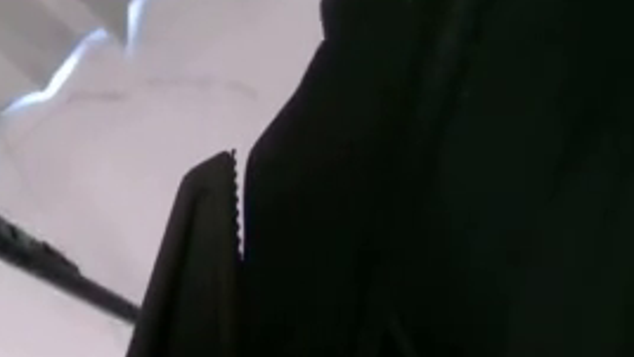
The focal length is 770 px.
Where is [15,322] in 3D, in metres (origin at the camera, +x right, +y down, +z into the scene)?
(-0.534, 0.257, 1.288)

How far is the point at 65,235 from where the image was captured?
133.8 centimetres

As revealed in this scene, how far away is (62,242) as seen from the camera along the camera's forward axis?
1.334 metres

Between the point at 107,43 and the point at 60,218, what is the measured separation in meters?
0.352

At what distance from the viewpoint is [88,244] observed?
132.3 centimetres

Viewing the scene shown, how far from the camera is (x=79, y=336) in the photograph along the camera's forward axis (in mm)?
1248

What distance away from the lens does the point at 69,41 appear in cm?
140.9

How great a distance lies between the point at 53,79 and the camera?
1442mm

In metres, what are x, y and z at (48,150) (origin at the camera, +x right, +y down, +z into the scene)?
(-0.515, -0.055, 1.415)

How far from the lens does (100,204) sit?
4.421 feet

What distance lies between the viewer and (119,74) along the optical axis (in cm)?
143.5

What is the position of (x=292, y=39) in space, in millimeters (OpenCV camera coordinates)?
(-50, -247, 1386)

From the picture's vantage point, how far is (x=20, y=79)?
1.383 metres
